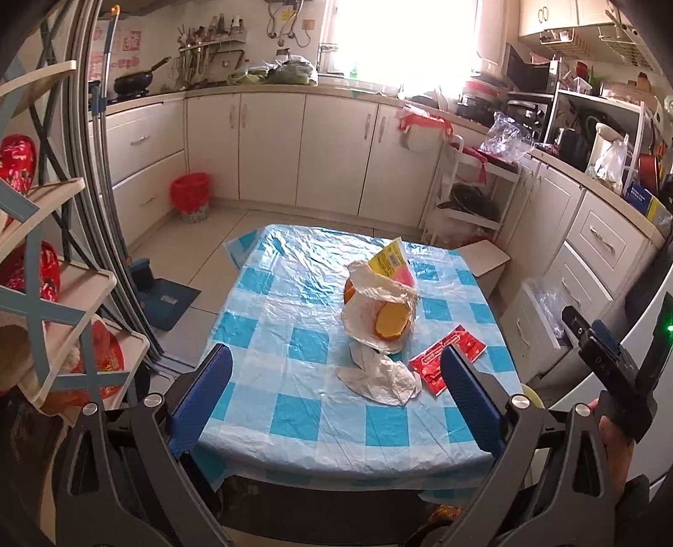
distance camera to the spot at pixel column 235, row 120: 117.2 centimetres.
the blue-and-white checked cloth @ column 295, row 349 z-depth: 35.1 centimetres.
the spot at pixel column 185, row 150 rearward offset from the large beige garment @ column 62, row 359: Large beige garment not visible.
pixel of the crumpled white tissue: column 381, row 377
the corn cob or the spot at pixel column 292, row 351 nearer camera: Can't see any corn cob.
can see the red packet: Yes.
deeper of the red bin and the spot at pixel column 460, row 458: The red bin.
the spot at pixel column 147, row 215 distance from viewpoint: 110.1 centimetres.
